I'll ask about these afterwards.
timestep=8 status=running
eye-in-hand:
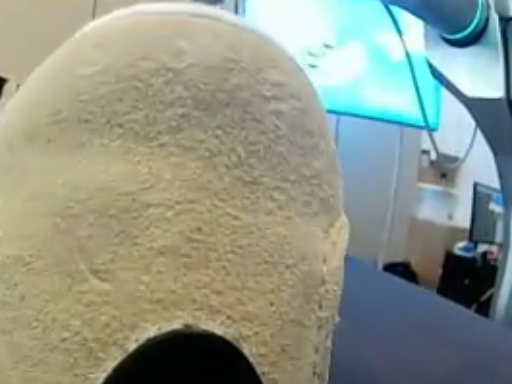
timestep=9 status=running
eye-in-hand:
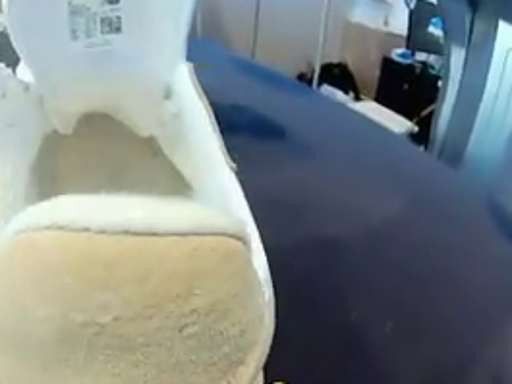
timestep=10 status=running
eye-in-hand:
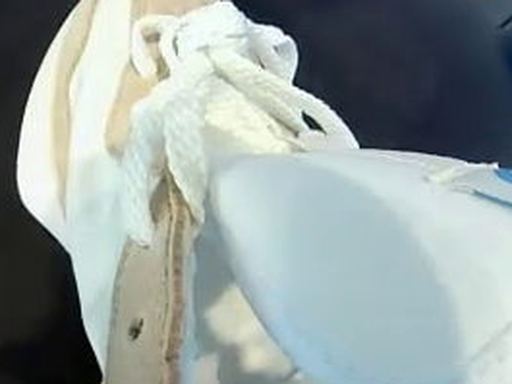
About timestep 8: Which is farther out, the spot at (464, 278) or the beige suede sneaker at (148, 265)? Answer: spot at (464, 278)
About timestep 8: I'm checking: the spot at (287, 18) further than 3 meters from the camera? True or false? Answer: False
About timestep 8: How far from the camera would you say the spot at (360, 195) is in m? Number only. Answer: 2.77
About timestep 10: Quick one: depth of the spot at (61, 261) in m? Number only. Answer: 0.19
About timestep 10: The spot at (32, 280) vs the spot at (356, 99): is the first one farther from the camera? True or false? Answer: False
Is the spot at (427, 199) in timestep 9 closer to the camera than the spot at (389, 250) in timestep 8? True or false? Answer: True
